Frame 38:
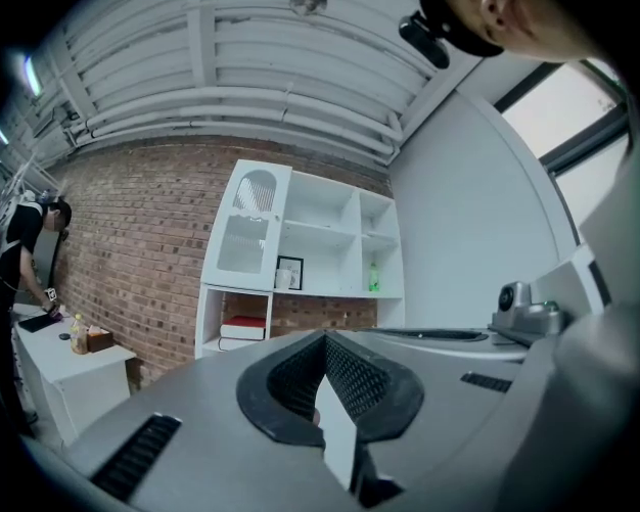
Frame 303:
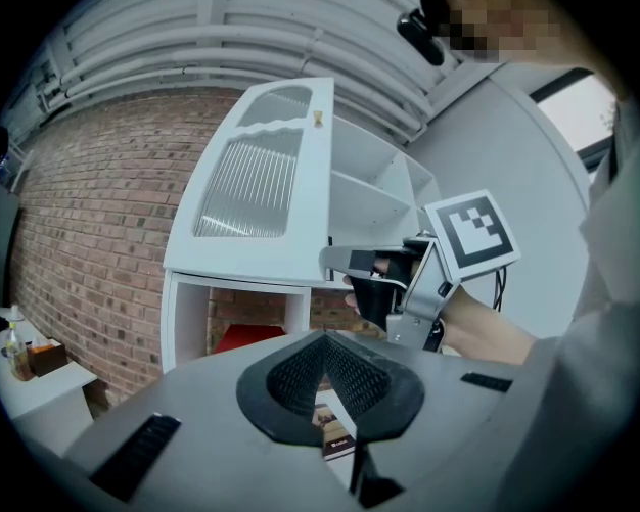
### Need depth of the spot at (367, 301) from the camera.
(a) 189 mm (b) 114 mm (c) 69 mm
a

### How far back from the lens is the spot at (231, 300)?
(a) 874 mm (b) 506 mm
b

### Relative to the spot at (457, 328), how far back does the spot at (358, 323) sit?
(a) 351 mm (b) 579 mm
b

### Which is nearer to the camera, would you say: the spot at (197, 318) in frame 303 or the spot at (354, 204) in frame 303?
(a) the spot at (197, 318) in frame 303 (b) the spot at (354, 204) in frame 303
a

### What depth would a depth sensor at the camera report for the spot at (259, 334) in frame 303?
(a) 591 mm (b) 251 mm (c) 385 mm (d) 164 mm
c

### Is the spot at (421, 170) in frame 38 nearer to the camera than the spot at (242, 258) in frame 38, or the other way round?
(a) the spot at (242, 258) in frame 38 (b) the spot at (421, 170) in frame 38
a

